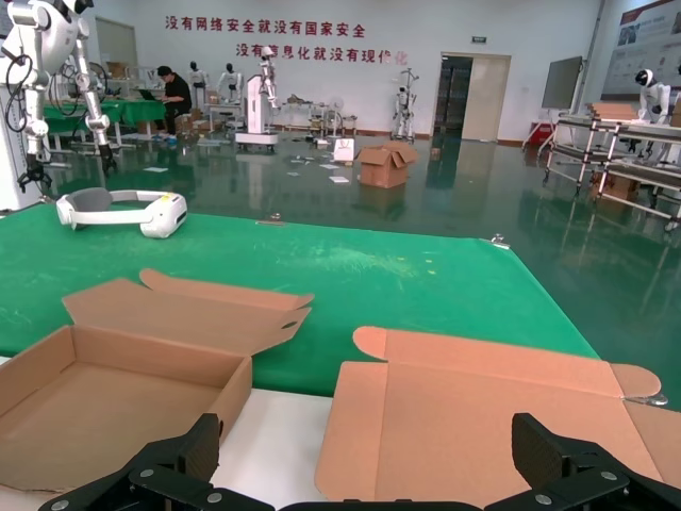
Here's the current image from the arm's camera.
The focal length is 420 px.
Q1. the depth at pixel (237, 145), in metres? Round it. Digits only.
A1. 6.62

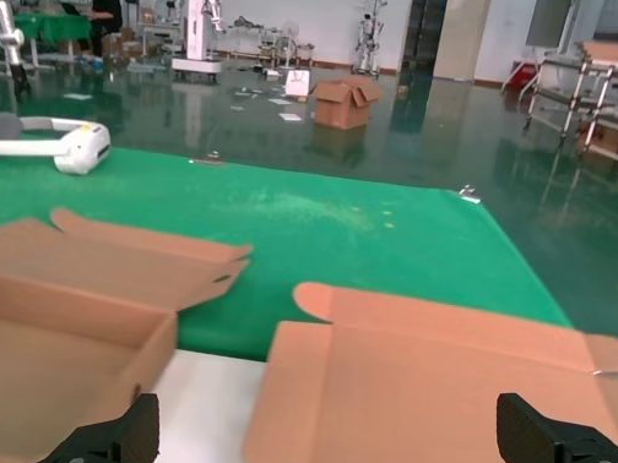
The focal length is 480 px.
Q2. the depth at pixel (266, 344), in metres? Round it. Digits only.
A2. 0.51

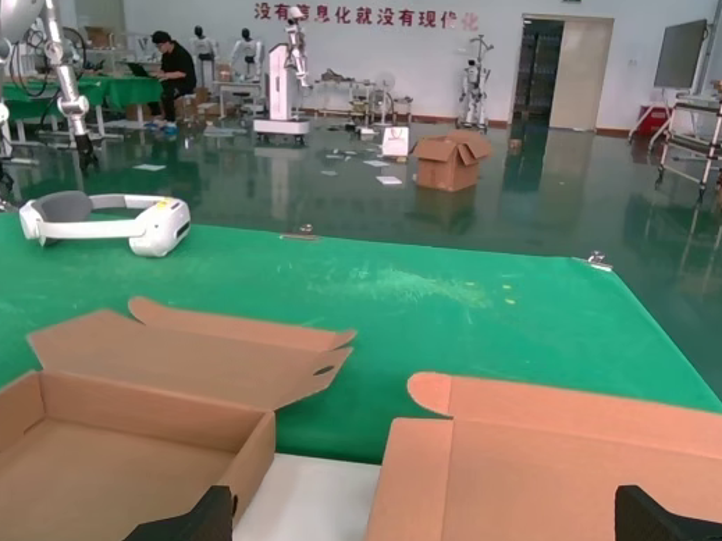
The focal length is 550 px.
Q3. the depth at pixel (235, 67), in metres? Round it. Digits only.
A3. 7.01

